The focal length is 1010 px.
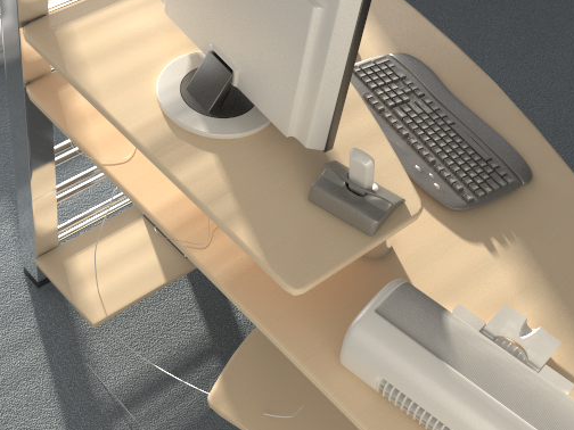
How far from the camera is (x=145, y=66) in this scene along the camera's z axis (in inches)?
80.1

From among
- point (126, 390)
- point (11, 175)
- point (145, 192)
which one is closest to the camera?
point (145, 192)

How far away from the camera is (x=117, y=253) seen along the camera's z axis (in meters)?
2.67

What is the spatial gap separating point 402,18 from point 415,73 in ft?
0.73

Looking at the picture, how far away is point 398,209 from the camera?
1877 millimetres

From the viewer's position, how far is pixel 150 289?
8.54 feet

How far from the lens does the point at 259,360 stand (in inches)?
92.0

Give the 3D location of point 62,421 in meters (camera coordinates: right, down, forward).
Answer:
(-0.56, 0.51, 2.46)

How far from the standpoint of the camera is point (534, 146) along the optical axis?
7.51 feet

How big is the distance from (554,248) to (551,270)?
6 centimetres

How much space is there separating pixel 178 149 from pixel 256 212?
0.20 metres

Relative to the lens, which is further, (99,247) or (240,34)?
(99,247)

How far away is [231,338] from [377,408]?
99cm

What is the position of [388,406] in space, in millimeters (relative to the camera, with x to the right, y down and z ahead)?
(180, 339, 1774)

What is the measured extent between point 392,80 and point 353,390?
832mm

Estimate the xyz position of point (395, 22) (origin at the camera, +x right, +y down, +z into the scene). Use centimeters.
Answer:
(26, -47, 251)

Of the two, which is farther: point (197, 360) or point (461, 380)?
point (197, 360)

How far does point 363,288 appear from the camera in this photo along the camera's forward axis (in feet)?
6.38

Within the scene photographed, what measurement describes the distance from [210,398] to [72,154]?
716 mm

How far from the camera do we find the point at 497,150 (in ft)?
7.32

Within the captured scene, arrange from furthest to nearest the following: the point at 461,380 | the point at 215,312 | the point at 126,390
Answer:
the point at 215,312 > the point at 126,390 > the point at 461,380

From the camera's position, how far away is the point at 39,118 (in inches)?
89.9
